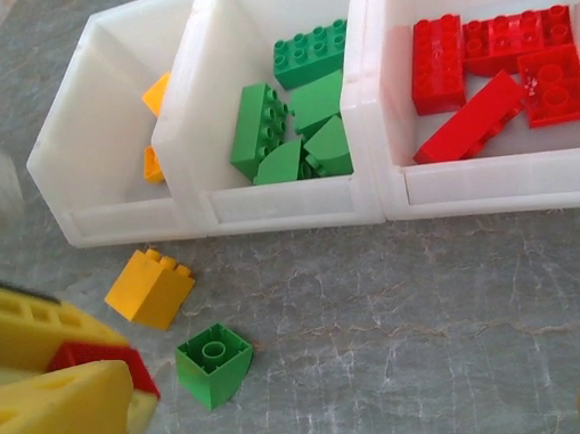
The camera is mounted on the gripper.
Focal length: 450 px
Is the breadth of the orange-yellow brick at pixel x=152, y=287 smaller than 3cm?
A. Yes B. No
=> B. No
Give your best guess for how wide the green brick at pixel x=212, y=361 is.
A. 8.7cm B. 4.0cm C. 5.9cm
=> B. 4.0cm
